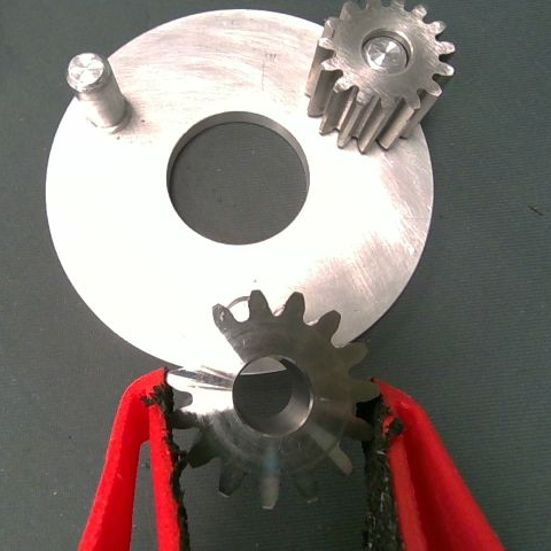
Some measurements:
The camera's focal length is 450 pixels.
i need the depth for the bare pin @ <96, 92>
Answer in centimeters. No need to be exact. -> 14 cm.
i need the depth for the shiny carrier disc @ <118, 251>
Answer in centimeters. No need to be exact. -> 15 cm.
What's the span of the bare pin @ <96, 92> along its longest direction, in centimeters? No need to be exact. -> About 3 cm.
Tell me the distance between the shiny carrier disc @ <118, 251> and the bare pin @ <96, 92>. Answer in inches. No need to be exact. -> 2 in
